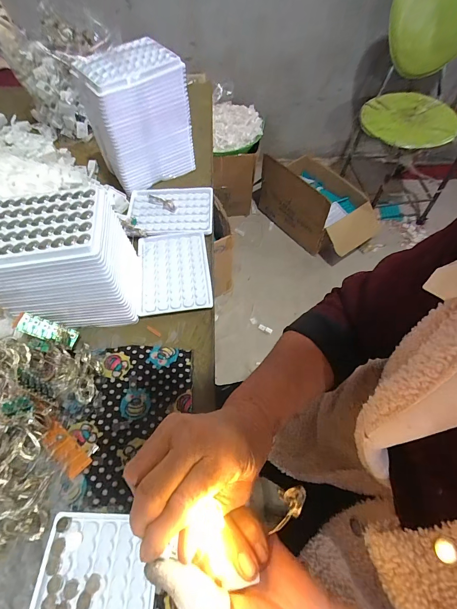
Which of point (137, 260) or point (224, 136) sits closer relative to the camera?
point (137, 260)

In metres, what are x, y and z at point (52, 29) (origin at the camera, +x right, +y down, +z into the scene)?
(-0.309, -0.484, 0.531)

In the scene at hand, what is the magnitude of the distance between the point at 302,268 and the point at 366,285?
98.2 centimetres

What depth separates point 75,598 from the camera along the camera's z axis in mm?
237

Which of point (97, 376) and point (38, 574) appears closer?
point (38, 574)

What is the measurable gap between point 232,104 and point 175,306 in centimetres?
128.6

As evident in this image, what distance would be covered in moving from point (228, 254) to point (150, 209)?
79.8 cm

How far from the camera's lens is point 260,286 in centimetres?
123.7

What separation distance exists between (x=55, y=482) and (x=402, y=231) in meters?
1.53

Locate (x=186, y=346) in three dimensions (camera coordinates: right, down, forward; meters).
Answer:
(-0.050, 0.049, 0.356)

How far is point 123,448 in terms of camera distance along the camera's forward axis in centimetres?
29.8

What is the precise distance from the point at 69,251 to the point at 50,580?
26.9 centimetres

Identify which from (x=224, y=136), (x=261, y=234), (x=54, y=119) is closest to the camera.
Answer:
(x=54, y=119)

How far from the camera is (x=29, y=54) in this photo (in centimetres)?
52.6

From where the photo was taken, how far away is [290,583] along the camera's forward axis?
206 mm

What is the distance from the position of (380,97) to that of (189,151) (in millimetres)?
1072

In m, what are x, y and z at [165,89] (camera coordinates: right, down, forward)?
(-0.087, -0.295, 0.414)

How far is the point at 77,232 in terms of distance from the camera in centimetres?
28.4

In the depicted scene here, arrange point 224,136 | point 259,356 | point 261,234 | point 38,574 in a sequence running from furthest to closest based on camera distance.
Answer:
1. point 261,234
2. point 224,136
3. point 259,356
4. point 38,574

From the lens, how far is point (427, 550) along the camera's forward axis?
0.22m

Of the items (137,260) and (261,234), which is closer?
(137,260)

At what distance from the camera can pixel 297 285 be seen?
4.112 feet

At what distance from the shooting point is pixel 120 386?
1.087 ft
